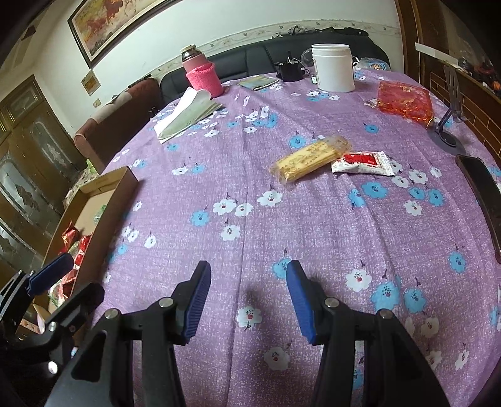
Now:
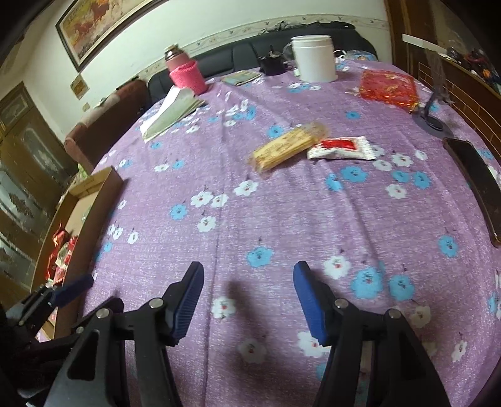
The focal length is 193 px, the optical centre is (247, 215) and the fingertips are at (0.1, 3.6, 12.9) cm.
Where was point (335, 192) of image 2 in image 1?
[357, 208]
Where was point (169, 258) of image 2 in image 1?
[190, 266]
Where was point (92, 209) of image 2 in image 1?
[107, 209]
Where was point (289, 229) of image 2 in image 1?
[314, 242]
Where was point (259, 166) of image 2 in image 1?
[284, 177]
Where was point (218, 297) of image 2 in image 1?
[243, 306]
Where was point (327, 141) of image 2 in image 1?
[350, 155]
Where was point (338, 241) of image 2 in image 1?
[360, 256]
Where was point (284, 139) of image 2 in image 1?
[308, 151]
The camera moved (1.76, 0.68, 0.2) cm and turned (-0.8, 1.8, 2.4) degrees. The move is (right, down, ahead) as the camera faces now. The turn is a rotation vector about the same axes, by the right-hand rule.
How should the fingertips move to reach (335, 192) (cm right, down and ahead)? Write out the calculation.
Match in image 1: (357, 208)
Lens distortion: too large to triangulate
Estimated depth ~ 15.1 cm
Right of the camera ~ 7.5 cm
Down from the camera ~ -2.0 cm
Offset = (right, down, depth) - fingertips = (7.5, -2.0, 15.1) - (0.1, 3.6, 12.9) = (7.4, -5.6, 2.2) cm
Would closing now pinch that exact spot? no
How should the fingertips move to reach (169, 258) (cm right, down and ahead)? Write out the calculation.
Match in image 1: (190, 266)
Lens distortion: too large to triangulate
Estimated depth ~ 17.0 cm
Right of the camera ~ -7.5 cm
Down from the camera ~ 4.1 cm
Offset = (right, down, depth) - fingertips = (-7.5, 4.1, 17.0) - (0.1, 3.6, 12.9) = (-7.6, 0.5, 4.1) cm
Would closing now pinch that exact spot? no
